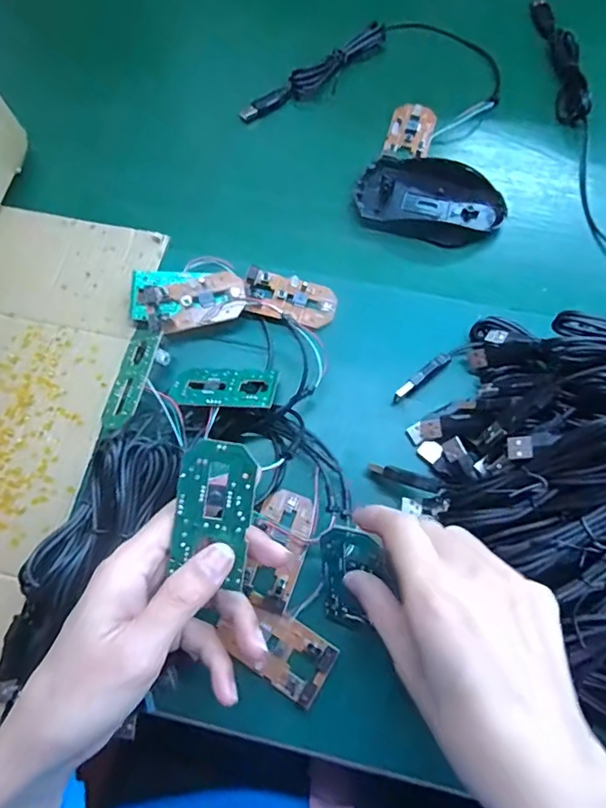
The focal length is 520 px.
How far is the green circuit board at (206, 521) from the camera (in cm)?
24.2
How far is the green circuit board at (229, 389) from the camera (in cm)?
34.0
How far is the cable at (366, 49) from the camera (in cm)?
45.4
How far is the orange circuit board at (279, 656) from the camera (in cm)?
29.8
